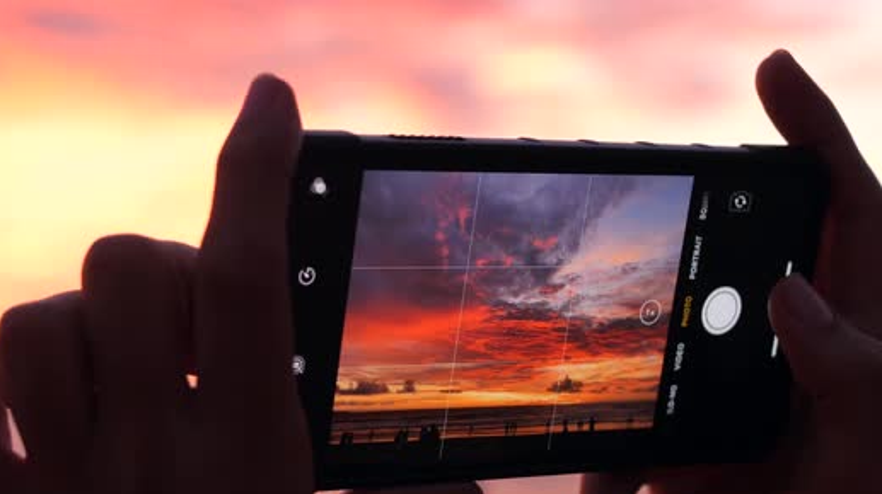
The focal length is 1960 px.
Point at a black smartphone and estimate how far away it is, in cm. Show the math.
Location: (539, 300)
Edge pixels: (294, 315), (811, 269)
Span in the image = √((811 - 294)² + (315 - 269)²) = 519 px
Actual span ≈ 15.0 cm
Depth = focal length × actual span / span in the image = 1960 × 15.0 / 519 = 56.6 cm
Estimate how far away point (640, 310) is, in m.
0.588
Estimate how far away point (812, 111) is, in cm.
59.5
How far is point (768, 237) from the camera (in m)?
0.597
